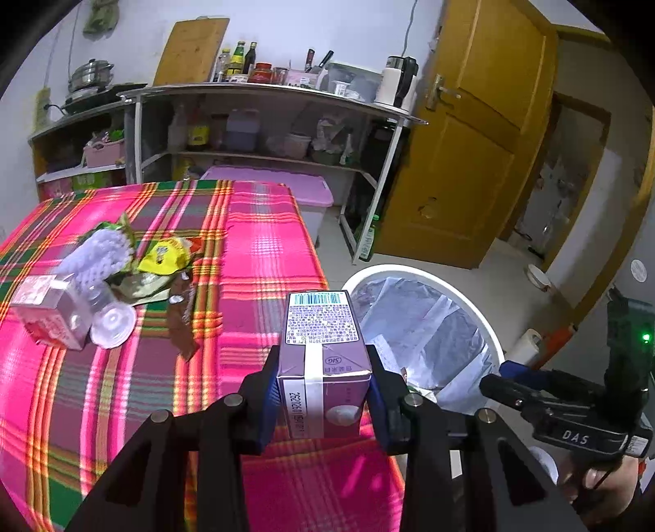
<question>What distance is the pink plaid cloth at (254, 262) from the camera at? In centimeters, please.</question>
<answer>25.4</answer>
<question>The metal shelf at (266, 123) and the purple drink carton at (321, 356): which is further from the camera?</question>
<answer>metal shelf</answer>
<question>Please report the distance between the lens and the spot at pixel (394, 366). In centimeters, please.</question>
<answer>36.0</answer>
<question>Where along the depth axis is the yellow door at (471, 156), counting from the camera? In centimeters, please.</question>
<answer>98.4</answer>
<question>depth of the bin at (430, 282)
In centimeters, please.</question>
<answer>36.4</answer>
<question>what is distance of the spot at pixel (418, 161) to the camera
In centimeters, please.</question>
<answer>100.3</answer>
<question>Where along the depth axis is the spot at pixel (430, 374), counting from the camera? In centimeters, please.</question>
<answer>39.9</answer>
